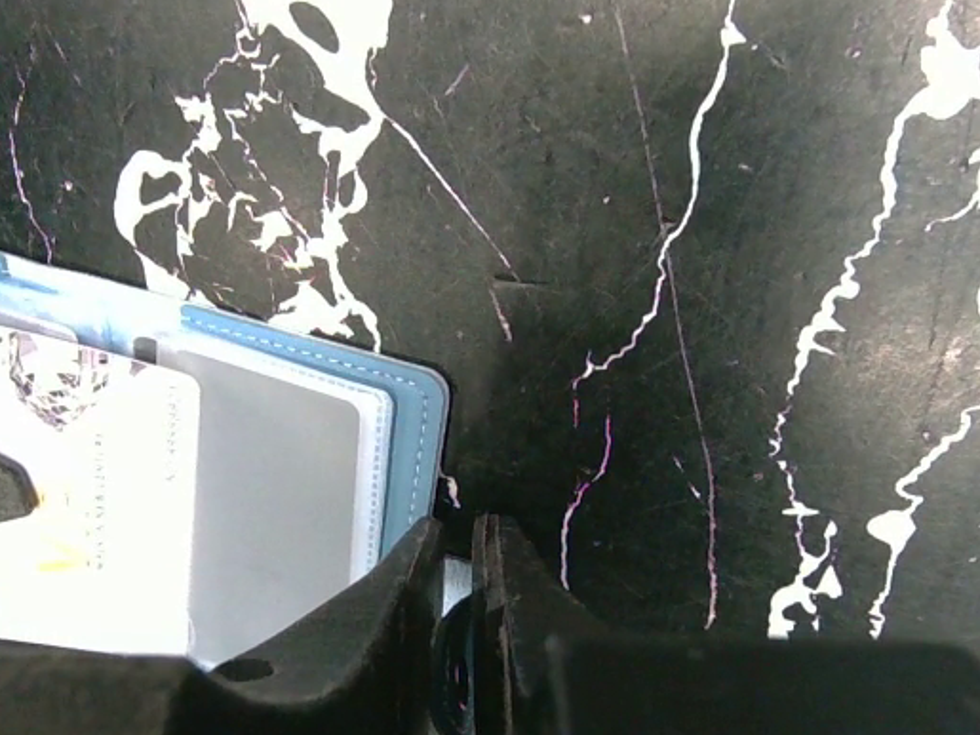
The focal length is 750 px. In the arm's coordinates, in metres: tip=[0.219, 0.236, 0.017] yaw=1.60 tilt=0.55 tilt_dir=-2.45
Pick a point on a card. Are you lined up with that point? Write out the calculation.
Card: pixel (88, 572)
Spot straight below the gripper: (464, 520)
Error right in the image ≈ -0.092 m
Error up in the image ≈ -0.026 m
Image right, in the arm's axes = (cos(yaw), sin(yaw)) = (cos(1.60), sin(1.60)) = (-0.029, 1.000)
Image up, in the arm's axes = (-sin(yaw), cos(yaw)) = (-1.000, -0.029)
Move = error right × image right + error up × image up = -0.092 × (-0.029, 1.000) + (-0.026) × (-1.000, -0.029) = (0.029, -0.091) m
Target = tip + move = (0.219, 0.236) + (0.029, -0.091) = (0.248, 0.145) m
Length of the move = √(0.029² + (-0.091)²) = 0.096 m
Lined up (within 0.02 m)? 0.096 ≥ 0.02, so no
